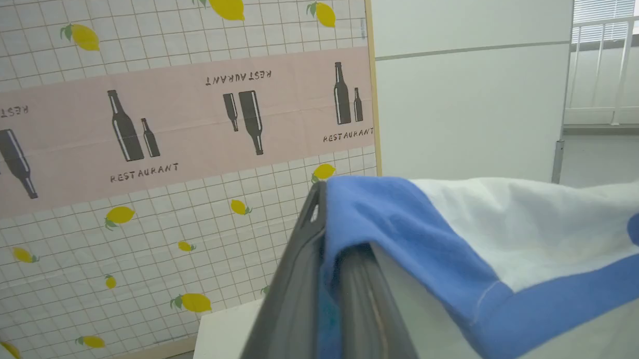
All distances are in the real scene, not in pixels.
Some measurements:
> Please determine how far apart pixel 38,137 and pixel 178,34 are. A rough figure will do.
44 centimetres
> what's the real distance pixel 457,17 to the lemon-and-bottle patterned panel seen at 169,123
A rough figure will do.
114 centimetres
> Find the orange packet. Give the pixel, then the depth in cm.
Not found
